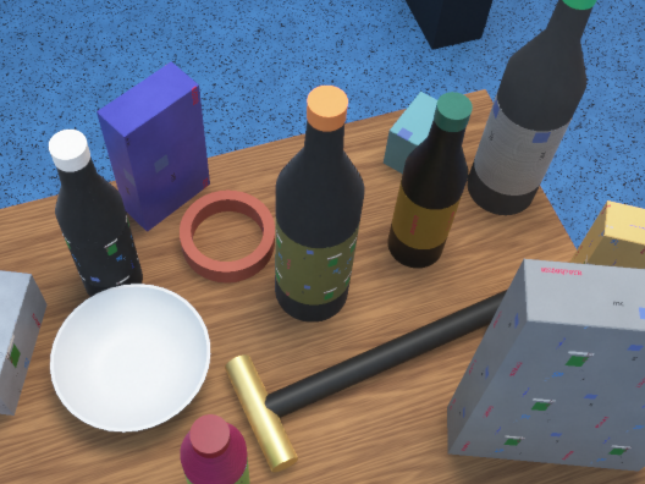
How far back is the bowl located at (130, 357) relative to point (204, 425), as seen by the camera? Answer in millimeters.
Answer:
187 mm
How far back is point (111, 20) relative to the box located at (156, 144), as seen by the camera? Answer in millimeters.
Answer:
1433 mm
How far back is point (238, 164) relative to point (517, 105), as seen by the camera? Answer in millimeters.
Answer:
161 mm
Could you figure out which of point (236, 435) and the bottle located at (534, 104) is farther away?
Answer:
the bottle located at (534, 104)
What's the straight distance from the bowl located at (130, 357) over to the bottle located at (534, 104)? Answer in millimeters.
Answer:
454 mm
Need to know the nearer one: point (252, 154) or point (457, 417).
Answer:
point (457, 417)
